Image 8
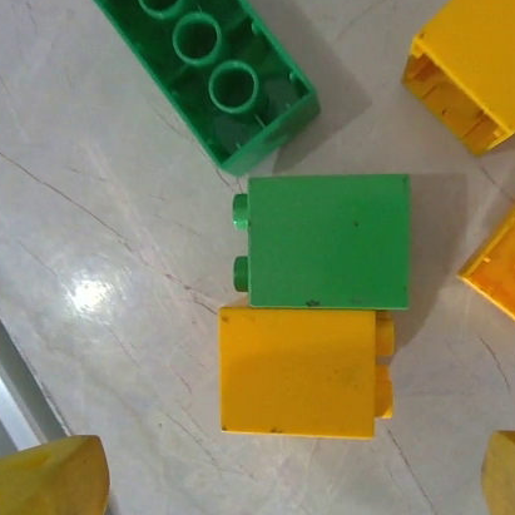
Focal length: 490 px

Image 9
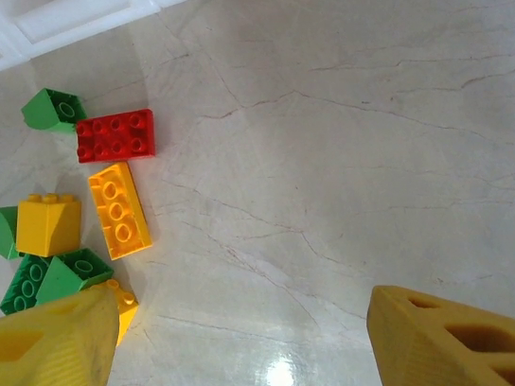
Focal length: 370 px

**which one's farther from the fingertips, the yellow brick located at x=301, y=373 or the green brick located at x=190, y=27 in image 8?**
The green brick.

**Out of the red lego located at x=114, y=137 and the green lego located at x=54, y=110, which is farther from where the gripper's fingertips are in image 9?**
The green lego.

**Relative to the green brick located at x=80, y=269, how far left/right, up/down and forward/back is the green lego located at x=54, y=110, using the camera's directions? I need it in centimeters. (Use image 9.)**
Left by 1.8 cm, then up by 11.5 cm, then back by 0.0 cm.

